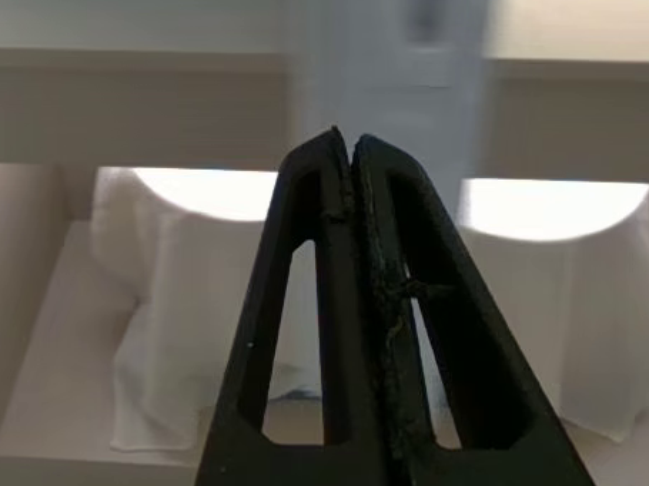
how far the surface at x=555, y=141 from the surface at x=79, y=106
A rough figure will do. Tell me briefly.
It's about 31 cm.
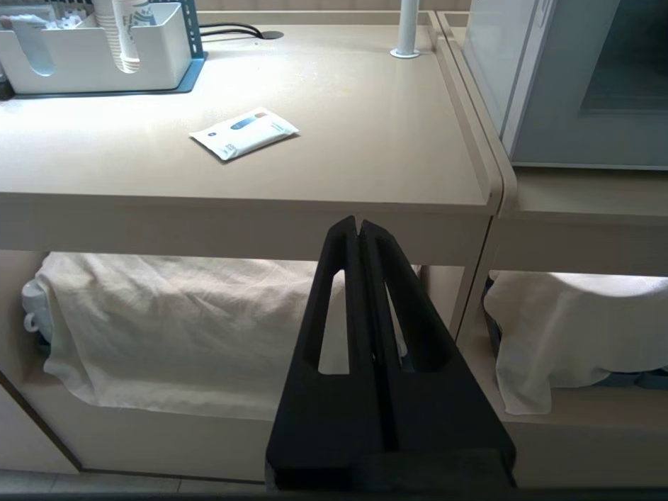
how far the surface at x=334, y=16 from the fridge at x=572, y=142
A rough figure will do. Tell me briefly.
It's about 69 cm.
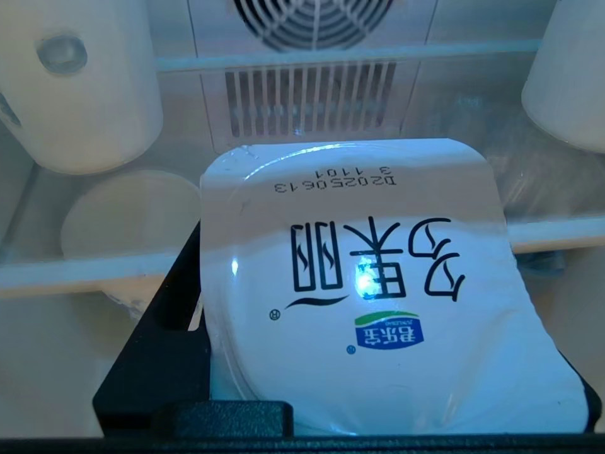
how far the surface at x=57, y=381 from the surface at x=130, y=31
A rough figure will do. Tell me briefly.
It's about 18 cm.
